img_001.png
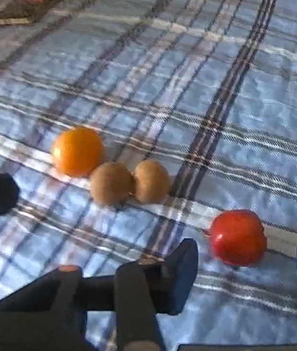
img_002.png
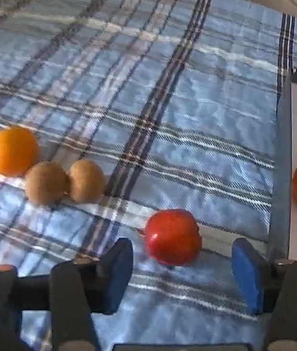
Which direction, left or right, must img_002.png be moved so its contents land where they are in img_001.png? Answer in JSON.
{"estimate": "right"}
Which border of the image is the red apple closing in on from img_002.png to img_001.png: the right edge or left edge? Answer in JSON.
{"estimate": "right edge"}
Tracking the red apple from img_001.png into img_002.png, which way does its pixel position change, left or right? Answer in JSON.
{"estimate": "left"}
